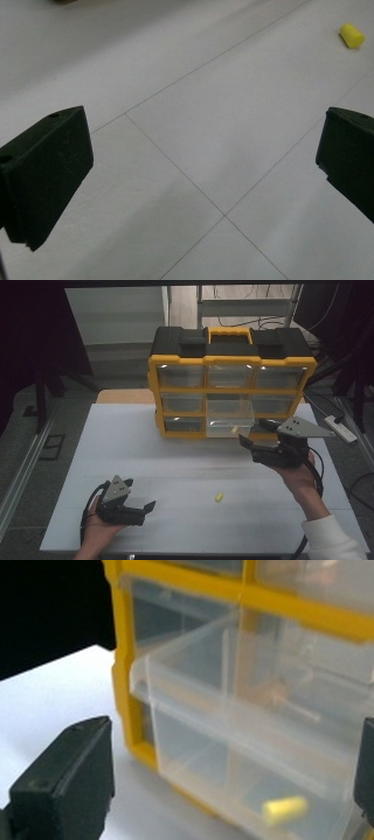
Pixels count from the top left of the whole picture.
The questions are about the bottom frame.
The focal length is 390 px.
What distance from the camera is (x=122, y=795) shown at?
38.7cm

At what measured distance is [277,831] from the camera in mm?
187

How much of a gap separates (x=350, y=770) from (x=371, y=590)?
107 mm

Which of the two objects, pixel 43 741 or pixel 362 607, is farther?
pixel 43 741

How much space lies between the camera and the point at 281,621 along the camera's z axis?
0.24 metres

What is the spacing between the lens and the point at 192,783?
0.22 meters

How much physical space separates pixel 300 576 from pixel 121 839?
0.852 ft

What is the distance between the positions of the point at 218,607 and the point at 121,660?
0.13 meters

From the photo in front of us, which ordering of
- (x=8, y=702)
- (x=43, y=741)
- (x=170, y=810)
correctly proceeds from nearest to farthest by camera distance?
(x=170, y=810) < (x=43, y=741) < (x=8, y=702)

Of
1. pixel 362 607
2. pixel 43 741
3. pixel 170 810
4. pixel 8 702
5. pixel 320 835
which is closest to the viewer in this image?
pixel 320 835

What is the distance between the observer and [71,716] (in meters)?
0.50

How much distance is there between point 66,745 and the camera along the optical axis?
0.08 meters

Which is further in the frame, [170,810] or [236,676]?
[170,810]

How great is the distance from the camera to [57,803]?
0.219 feet

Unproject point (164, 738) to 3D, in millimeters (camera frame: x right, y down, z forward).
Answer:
(-13, 22, 215)

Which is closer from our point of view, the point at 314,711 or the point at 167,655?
the point at 167,655

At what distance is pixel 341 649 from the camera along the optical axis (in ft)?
0.71

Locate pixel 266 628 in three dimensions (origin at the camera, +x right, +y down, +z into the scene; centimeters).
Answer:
(5.1, -4.5, 24.7)

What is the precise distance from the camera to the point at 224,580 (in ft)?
0.82

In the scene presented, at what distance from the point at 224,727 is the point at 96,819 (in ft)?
0.28

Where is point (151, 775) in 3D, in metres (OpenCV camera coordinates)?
(-0.038, 0.081, 0.411)

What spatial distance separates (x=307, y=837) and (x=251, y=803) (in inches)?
1.25

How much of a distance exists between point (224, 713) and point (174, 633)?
17.0cm
